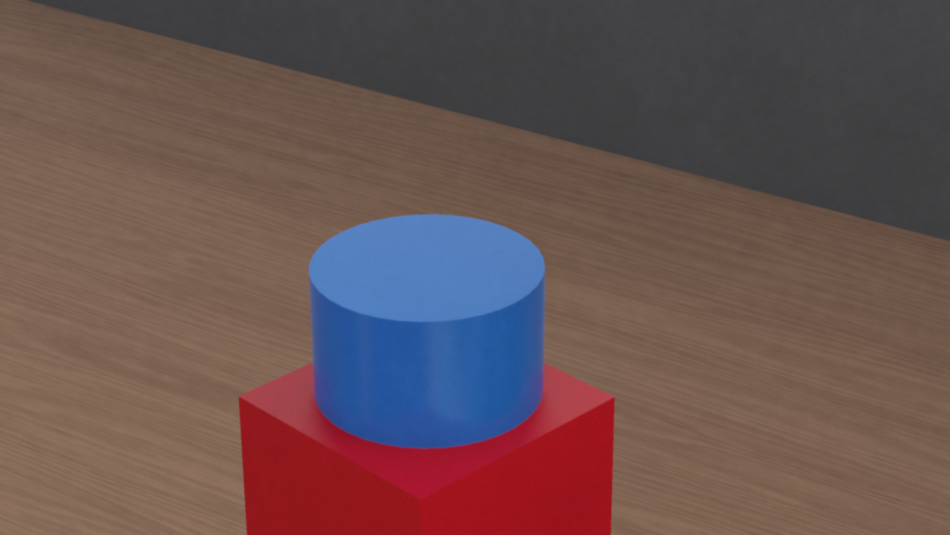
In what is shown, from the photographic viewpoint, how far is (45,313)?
84.3 centimetres

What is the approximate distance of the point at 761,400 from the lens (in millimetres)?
784

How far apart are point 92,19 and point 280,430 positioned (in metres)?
0.76

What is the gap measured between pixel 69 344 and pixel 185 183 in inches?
5.57

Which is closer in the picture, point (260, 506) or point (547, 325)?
point (260, 506)

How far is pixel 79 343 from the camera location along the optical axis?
0.82 m

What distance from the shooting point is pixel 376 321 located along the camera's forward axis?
371mm

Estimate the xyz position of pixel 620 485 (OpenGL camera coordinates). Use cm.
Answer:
(4.8, -7.1, -73.5)

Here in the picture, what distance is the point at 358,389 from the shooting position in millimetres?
379

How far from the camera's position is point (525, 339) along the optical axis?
1.249 ft

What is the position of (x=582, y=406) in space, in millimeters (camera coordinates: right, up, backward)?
(19, -24, -392)

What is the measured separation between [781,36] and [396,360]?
55.6cm

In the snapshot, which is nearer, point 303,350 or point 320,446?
point 320,446

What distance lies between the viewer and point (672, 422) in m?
0.77

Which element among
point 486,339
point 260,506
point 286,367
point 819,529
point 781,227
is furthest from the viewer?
point 781,227

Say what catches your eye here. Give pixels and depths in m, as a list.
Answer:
- cylinder (427, 330): 0.370 m

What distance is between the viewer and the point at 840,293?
0.85 metres

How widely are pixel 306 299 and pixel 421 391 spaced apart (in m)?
0.48
